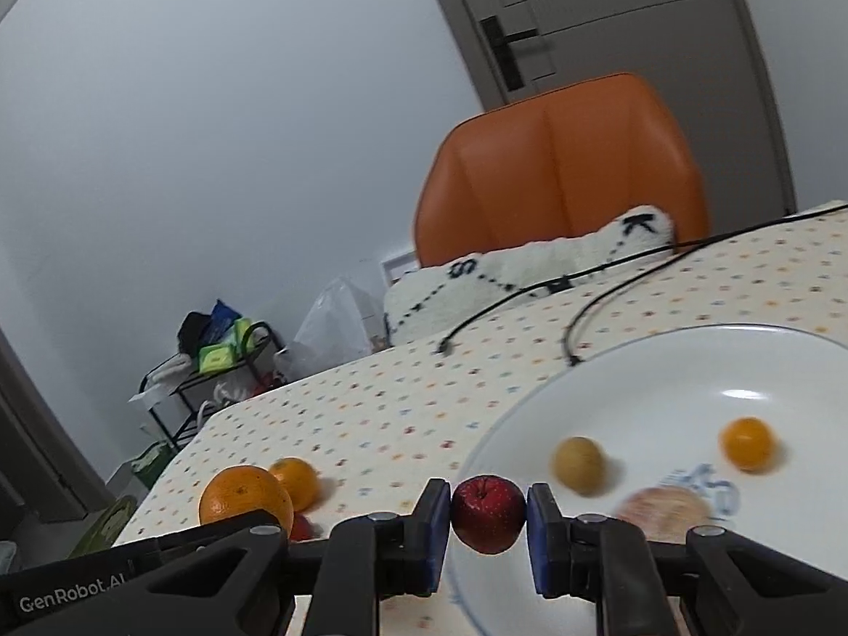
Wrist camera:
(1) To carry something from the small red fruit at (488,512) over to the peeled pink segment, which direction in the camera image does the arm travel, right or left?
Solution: right
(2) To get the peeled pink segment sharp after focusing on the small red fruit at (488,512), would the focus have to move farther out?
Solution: yes
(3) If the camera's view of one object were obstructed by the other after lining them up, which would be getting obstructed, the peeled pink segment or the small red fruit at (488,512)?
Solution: the peeled pink segment
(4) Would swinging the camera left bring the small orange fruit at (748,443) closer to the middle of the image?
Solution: no
